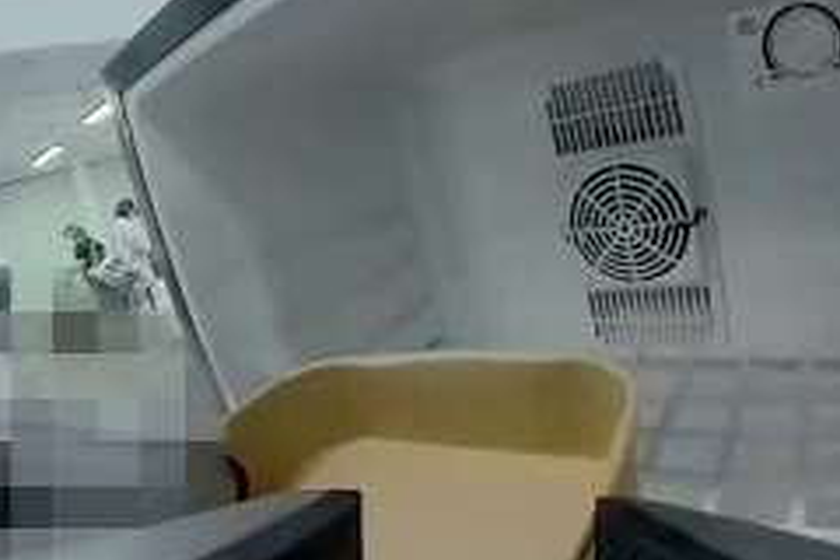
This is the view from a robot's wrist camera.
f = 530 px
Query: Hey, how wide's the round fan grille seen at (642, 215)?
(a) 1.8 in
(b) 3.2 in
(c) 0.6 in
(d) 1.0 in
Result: (b)
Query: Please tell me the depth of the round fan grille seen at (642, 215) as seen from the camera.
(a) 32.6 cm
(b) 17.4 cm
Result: (a)
